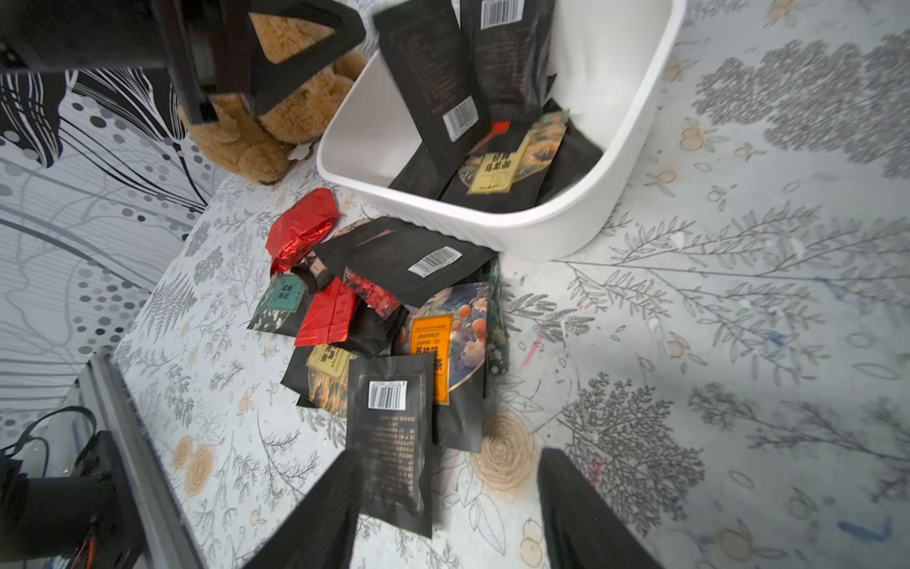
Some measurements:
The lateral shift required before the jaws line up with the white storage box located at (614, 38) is 10 cm right.
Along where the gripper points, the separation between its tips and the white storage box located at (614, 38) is 19 cm.
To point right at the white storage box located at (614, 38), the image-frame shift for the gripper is up.
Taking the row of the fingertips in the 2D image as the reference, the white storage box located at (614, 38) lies above it.
